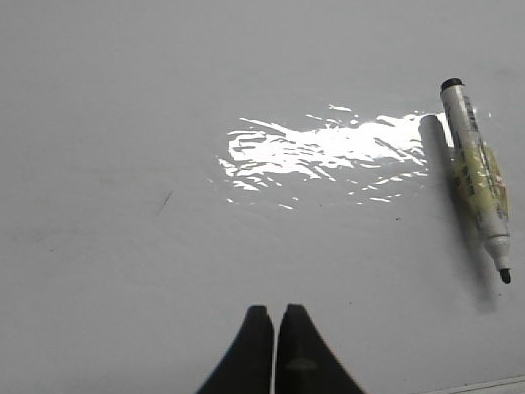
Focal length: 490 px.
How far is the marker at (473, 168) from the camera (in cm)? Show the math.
Actual size ≈ 12.6 cm
Endpoints: (445, 81), (510, 277)
Size in the image = √((510 − 445)² + (277 − 81)²) = 206 px
Distance = focal length × actual size / size in the image = 490 × 12.6 / 206 = 30.0 cm
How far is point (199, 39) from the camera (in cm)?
32.9
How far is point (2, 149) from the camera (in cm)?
28.3
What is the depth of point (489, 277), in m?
0.277
